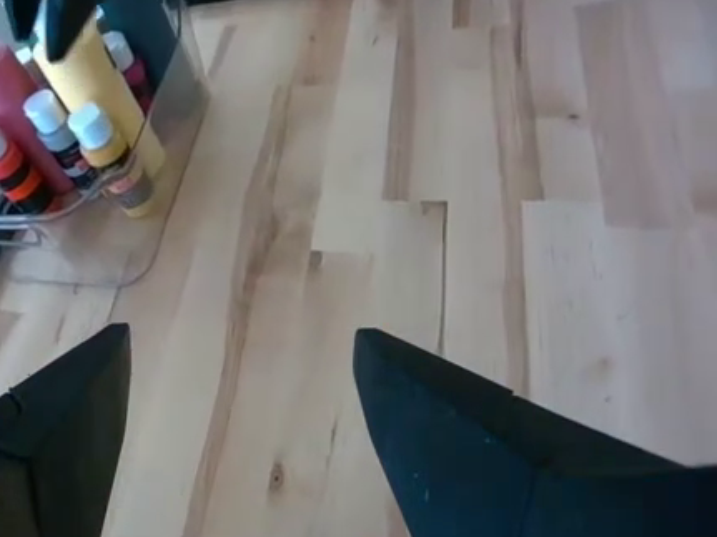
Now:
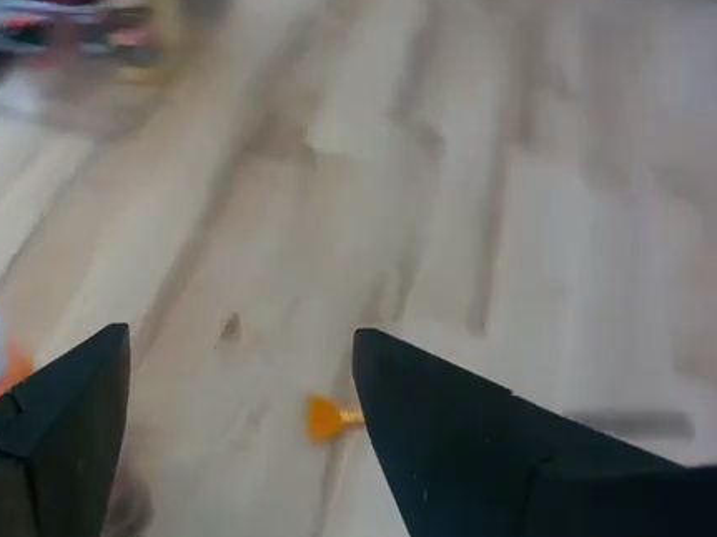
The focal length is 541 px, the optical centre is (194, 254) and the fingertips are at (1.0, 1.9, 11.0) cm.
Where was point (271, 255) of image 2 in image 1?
[300, 385]
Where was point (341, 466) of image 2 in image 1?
out of view
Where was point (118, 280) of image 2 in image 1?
[165, 443]
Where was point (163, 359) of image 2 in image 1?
[221, 524]
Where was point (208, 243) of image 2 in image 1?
[238, 384]
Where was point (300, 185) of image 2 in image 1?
[311, 299]
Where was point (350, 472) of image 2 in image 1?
out of view
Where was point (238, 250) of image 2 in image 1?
[267, 385]
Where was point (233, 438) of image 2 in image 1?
out of view
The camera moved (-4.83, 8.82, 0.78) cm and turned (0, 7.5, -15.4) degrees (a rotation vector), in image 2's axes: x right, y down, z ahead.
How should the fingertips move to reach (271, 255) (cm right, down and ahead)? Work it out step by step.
In image 1: (300, 385)
Lens distortion: small
Corrected for the turn = (300, 385) rotated by (0, -7.5, 15.4) degrees = (191, 397)
Disparity in y = 397 - 255 = 142 px
Pixels from centre = 397 - 254 = 143 px
Depth = (focal length · move down - pixels from centre · move ahead) / disparity = (541 · 8.82 - 143 · 0.78) / 142 = (4771.62 - 111.54) / 142 = 4660.08 / 142 = 32.8 cm
Right of the camera = (x - centre x) · depth / focal length = (271 - 194) · 32.8 / 541 = 4.7 cm
Down from the camera = (y - centre y) · depth / focal length = (255 - 254) · 32.8 / 541 = 0.1 cm
From the fingertips = (right, down, depth) - fingertips = (4.7, 0.1, 32.8) - (1.0, 1.9, 11.0) = (3.7, -1.8, 21.8) cm
Is that point where the fingertips would close? no
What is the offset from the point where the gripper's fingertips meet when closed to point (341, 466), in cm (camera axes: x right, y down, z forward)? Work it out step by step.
In image 1: out of view, so can't triangulate
Depth by eye ≈ 25.1 cm
Right of the camera = (x - centre x) · depth / focal length = (341 - 194) · 25.1 / 541 = 6.8 cm
Down from the camera = (y - centre y) · depth / focal length = (466 - 254) · 25.1 / 541 = 9.8 cm
From the fingertips = (right, down, depth) - fingertips = (6.8, 9.8, 25.1) - (1.0, 1.9, 11.0) = (5.8, 7.9, 14.1) cm
Is that point where the fingertips would close? no
